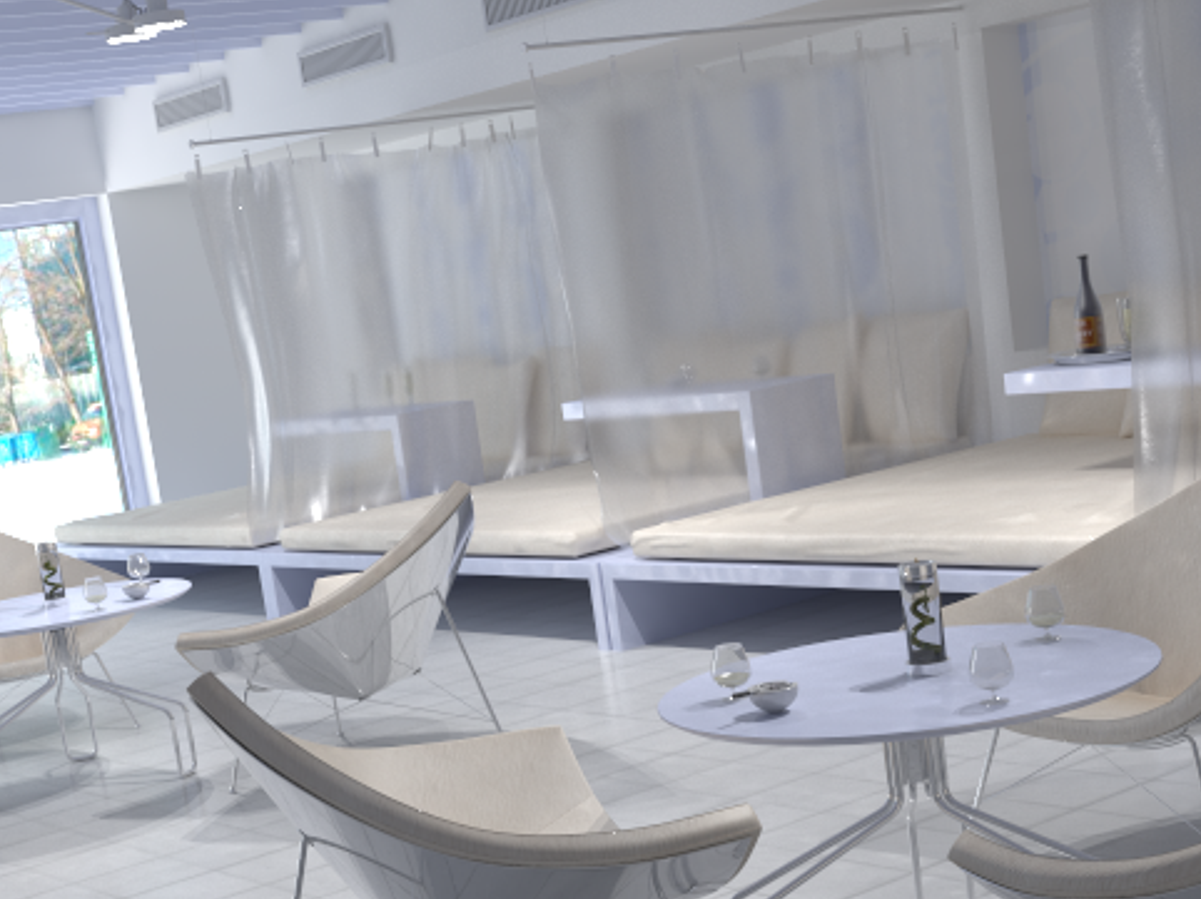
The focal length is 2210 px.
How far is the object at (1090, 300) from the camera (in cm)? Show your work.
Edges: (1088, 255), (1088, 355)
Actual size ≈ 30.6 cm
Size in pixels = 355 − 255 = 100 px
Distance = focal length × actual size / size in pixels = 2210 × 30.6 / 100 = 676.3 cm
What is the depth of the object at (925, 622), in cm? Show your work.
Edges: (916, 558), (927, 668)
Actual size ≈ 18.4 cm
Size in pixels = √((927 − 916)² + (668 − 558)²) = 111 px
Distance = focal length × actual size / size in pixels = 2210 × 18.4 / 111 = 366.3 cm
